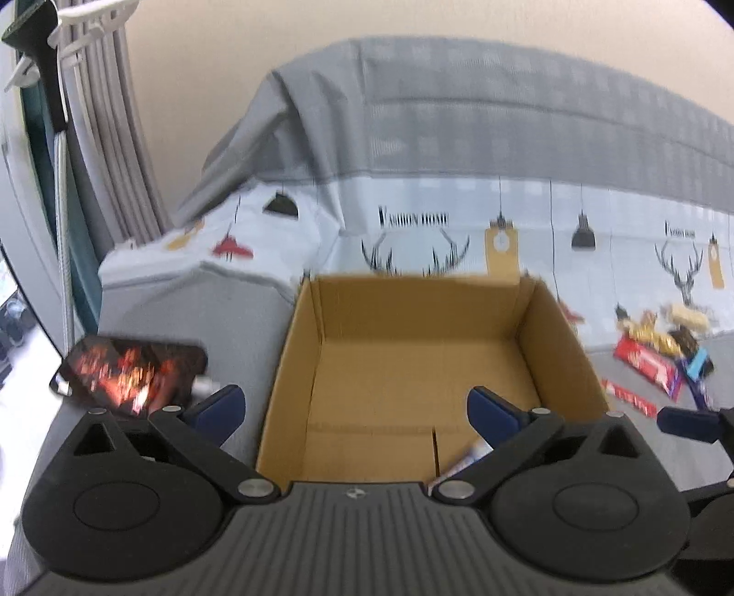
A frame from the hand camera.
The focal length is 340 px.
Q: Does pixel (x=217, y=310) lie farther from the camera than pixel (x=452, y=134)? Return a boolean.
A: false
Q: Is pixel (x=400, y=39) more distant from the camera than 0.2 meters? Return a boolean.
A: true
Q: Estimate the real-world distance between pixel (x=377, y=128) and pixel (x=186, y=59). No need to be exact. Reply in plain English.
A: Somewhere around 0.53 meters.
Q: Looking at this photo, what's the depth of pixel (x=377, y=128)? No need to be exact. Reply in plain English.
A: It's roughly 0.50 meters from the lens.
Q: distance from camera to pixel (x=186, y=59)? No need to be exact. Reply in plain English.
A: That's 0.57 meters.
